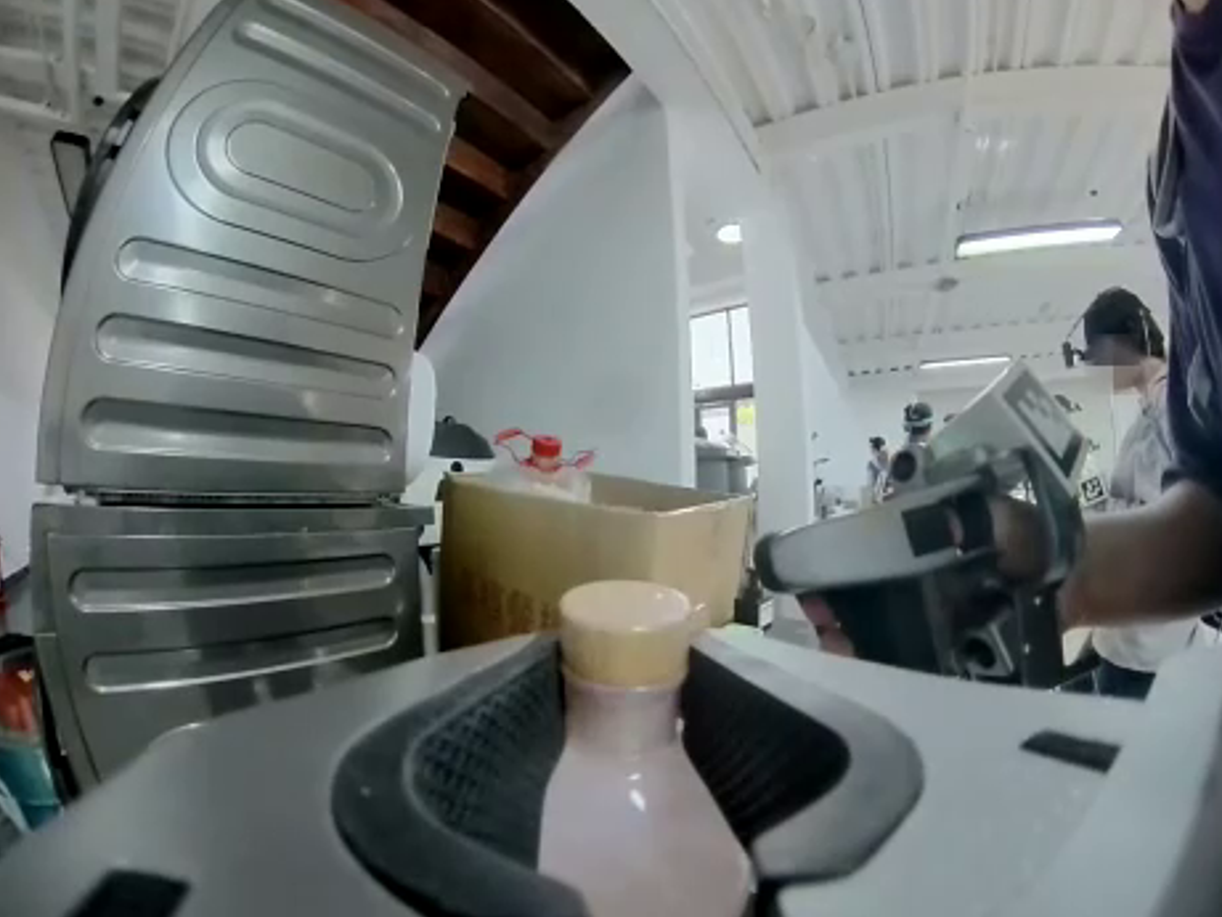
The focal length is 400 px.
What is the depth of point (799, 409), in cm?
180.1
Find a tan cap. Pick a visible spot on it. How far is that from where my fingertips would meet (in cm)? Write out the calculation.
Where the fingertips would meet: at (651, 630), depth ≈ 11.0 cm
Tan cap: at (621, 632), depth ≈ 9.6 cm
Ahead = object depth − fingertip depth = 9.6 − 11.0 = -1.4 cm
Right of the fingertips ≈ -0.9 cm
Down from the fingertips ≈ -0.6 cm
Distance = √(ahead² + right² + down²) = √((-1.4)² + (-0.9)² + (-0.6)²) = 1.8 cm
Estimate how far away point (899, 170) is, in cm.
179.1
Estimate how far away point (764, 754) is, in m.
0.07
